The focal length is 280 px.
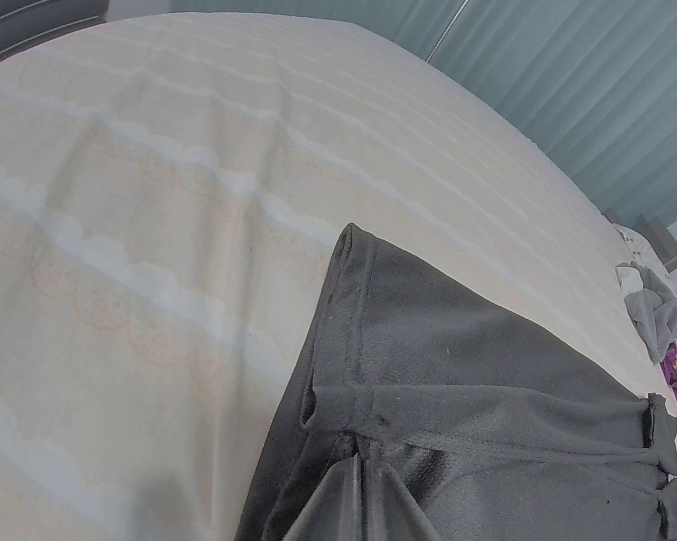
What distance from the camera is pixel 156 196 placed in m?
0.124

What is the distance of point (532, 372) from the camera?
0.469ft

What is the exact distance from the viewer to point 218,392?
8.7 cm

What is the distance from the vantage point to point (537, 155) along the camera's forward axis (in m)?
0.776

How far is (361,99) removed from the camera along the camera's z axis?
312mm

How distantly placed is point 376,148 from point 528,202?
11.01 inches

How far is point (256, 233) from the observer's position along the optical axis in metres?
0.137

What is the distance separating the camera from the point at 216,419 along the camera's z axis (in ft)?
0.264

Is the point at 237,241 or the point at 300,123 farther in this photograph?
the point at 300,123

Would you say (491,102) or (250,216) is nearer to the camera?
(250,216)

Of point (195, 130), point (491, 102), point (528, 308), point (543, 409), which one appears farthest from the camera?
point (491, 102)

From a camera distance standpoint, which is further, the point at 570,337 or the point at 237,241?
the point at 570,337

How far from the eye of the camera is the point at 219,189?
0.143 meters

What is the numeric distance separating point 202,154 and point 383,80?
1.314ft

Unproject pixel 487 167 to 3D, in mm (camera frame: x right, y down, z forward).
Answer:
(210, -157, 367)

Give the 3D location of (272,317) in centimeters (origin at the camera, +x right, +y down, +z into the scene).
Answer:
(-2.8, 1.9, 11.4)

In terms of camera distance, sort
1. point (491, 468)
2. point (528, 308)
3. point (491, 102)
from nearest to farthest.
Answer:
1. point (491, 468)
2. point (528, 308)
3. point (491, 102)

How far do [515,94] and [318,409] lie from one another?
65.03 inches

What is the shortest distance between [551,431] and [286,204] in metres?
0.199

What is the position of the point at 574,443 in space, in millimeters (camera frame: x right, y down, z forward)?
(147, 102, 115)

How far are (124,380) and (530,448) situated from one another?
0.182 m

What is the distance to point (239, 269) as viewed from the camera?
12.1 cm

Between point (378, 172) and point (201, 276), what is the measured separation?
0.519ft
